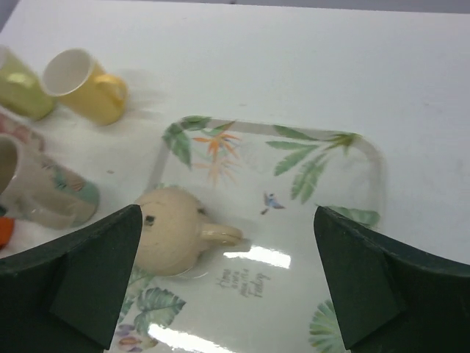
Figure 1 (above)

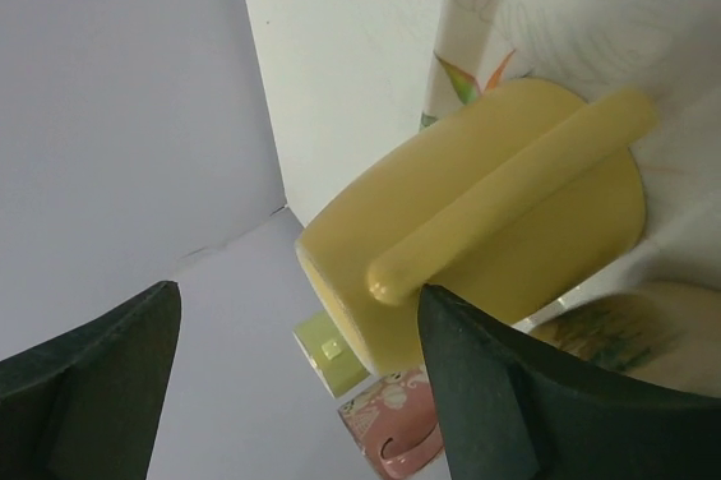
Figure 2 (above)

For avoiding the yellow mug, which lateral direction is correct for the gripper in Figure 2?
left
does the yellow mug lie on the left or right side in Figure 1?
left
